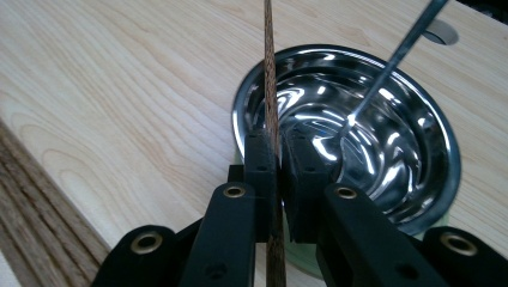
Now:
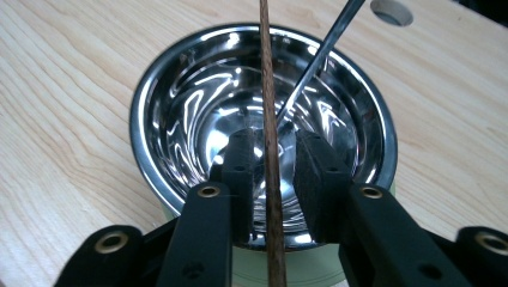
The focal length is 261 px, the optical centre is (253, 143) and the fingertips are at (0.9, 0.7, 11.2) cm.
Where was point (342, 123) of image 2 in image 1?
[403, 137]
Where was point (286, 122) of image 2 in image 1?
[349, 132]
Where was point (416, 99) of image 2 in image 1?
[464, 116]
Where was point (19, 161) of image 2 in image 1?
[122, 157]
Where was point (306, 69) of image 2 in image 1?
[371, 87]
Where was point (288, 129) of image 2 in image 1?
[351, 139]
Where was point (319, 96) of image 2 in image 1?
[382, 111]
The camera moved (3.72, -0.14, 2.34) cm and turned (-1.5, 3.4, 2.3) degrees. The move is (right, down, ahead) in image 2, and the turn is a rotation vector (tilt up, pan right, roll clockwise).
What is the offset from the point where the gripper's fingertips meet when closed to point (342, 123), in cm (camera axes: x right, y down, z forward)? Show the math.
Match in image 1: (403, 137)
Lens distortion: small
With the camera's turn undone = (403, 137) rotated by (1.5, -3.4, -2.3) degrees = (383, 125)
Shift in x = 383 - 342 = 41 px
Pixels from centre = 383 - 253 = 130 px
Depth = (focal length × move right - pixels from centre × move ahead) / shift = (261 × 3.72 - 130 × 2.34) / 41 = (970.92 - 304.2) / 41 = 666.72 / 41 = 16.3 cm
Right of the camera = (x - centre x) × depth / focal length = (342 - 253) × 16.3 / 261 = 5.6 cm
Down from the camera = (y - centre y) × depth / focal length = (123 - 143) × 16.3 / 261 = -1.2 cm
From the fingertips = (right, down, depth) - fingertips = (5.6, -1.2, 16.3) - (0.9, 0.7, 11.2) = (4.7, -1.9, 5.1) cm
Between the fingers? no
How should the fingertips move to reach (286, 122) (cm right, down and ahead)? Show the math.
Match in image 1: (349, 132)
Lens distortion: small
With the camera's turn undone = (349, 132) rotated by (1.5, -3.4, -2.3) degrees = (331, 122)
Shift in x = 331 - 286 = 45 px
Pixels from centre = 331 - 253 = 78 px
Depth = (focal length × move right - pixels from centre × move ahead) / shift = (261 × 3.72 - 78 × 2.34) / 45 = (970.92 - 182.52) / 45 = 788.4 / 45 = 17.5 cm
Right of the camera = (x - centre x) × depth / focal length = (286 - 253) × 17.5 / 261 = 2.2 cm
Down from the camera = (y - centre y) × depth / focal length = (122 - 143) × 17.5 / 261 = -1.4 cm
From the fingertips = (right, down, depth) - fingertips = (2.2, -1.4, 17.5) - (0.9, 0.7, 11.2) = (1.3, -2.1, 6.3) cm
Between the fingers? no
